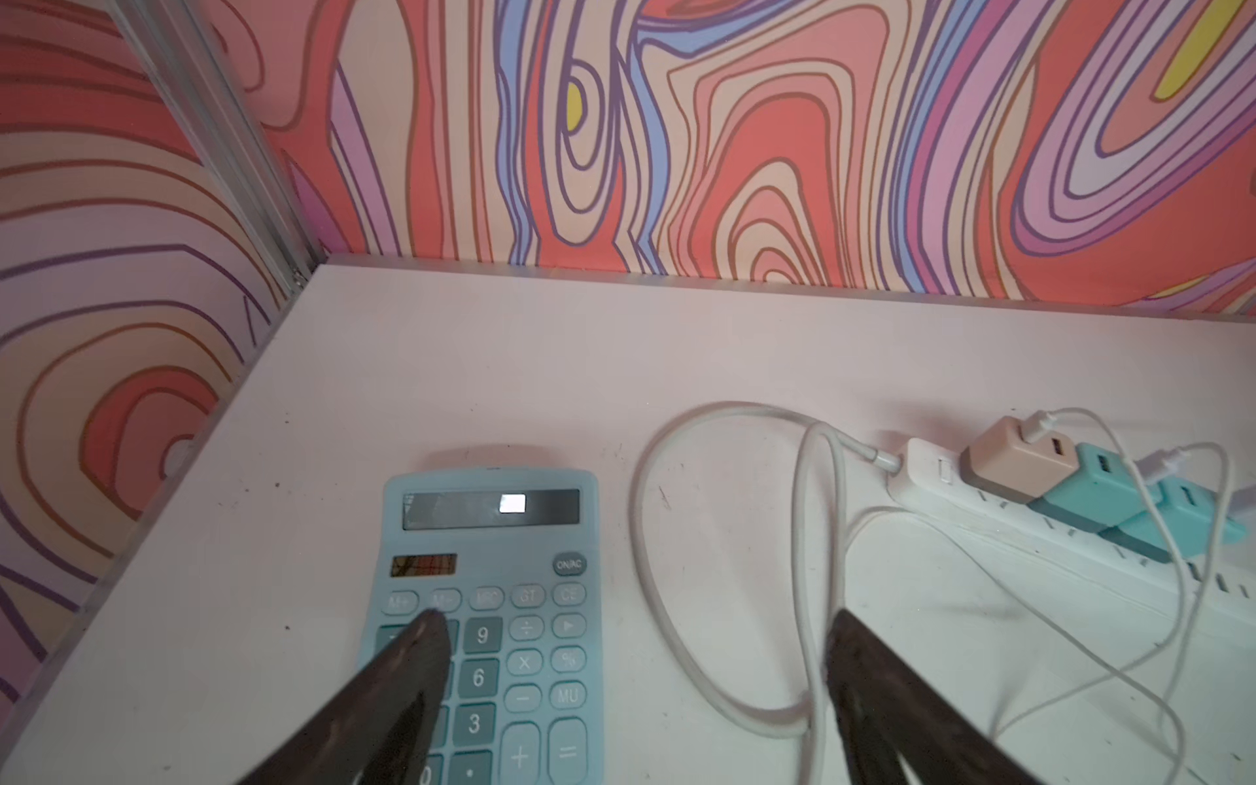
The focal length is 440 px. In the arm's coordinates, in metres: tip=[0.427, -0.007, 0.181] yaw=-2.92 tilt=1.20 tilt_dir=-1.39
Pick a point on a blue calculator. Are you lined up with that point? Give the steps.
Blue calculator: pixel (489, 611)
Going straight down, the gripper lands at: (596, 725)
Error right in the image ~ -0.057 m
Error up in the image ~ 0.044 m
Image right, in the arm's axes = (cos(yaw), sin(yaw)) = (cos(-2.92), sin(-2.92)) = (-0.976, -0.220)
Image up, in the arm's axes = (-sin(yaw), cos(yaw)) = (0.220, -0.976)
Move = error right * image right + error up * image up = -0.057 * (-0.976, -0.220) + 0.044 * (0.220, -0.976) = (0.065, -0.030) m
Goal = tip + move = (0.427, -0.007) + (0.065, -0.030) = (0.492, -0.037) m
Length of the move = sqrt(0.065**2 + (-0.030)**2) = 0.072 m
Lined up (within 0.02 m)? 0.072 >= 0.02, so no
